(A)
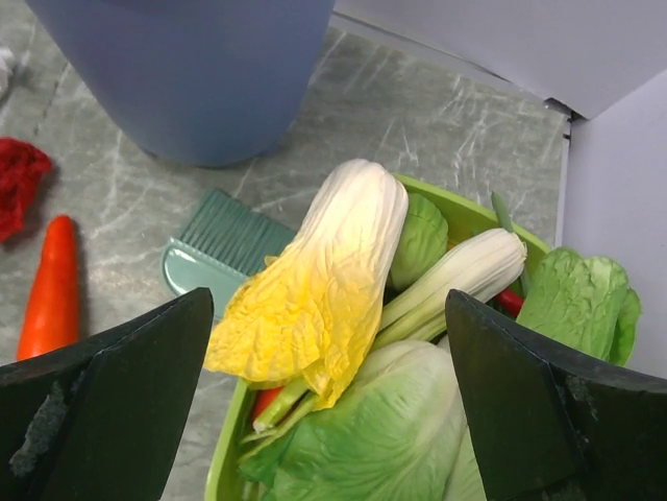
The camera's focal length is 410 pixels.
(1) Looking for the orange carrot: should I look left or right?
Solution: Left.
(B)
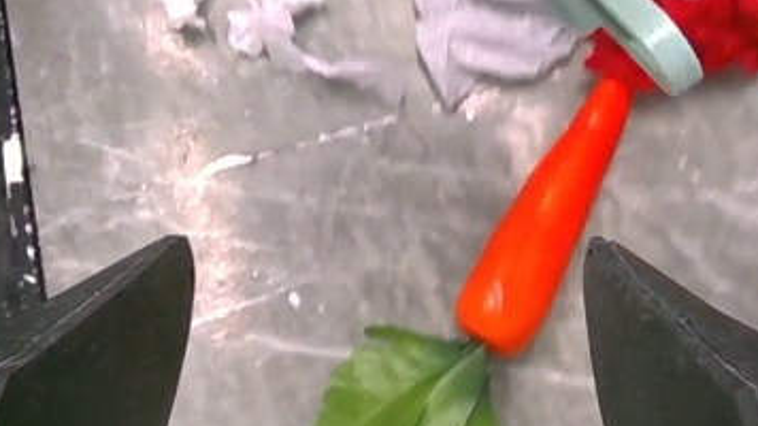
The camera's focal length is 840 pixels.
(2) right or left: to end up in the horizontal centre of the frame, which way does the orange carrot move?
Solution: Left.
